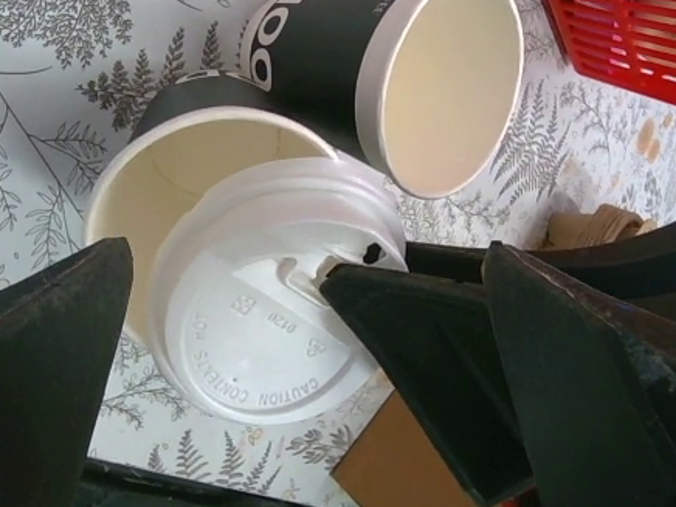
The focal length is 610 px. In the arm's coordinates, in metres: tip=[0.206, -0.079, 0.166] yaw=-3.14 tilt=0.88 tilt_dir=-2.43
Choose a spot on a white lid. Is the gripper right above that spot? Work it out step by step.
White lid: at (248, 337)
Spot straight below the gripper: (240, 222)
Error right in the picture ≈ 0.003 m
Error up in the picture ≈ -0.040 m
Picture right, in the arm's axes = (cos(yaw), sin(yaw)) = (cos(-3.14), sin(-3.14)) = (-1.000, -0.002)
Picture up, in the arm's axes = (-sin(yaw), cos(yaw)) = (0.002, -1.000)
Move = error right · picture right + error up · picture up = 0.003 · (-1.000, -0.002) + (-0.040) · (0.002, -1.000) = (-0.003, 0.040) m
New position = tip + move = (0.206, -0.079) + (-0.003, 0.040) = (0.203, -0.039) m
Length of the move = √((-0.003)² + 0.040²) = 0.040 m
Lined up (within 0.02 m)? 0.040 ≥ 0.02, so no
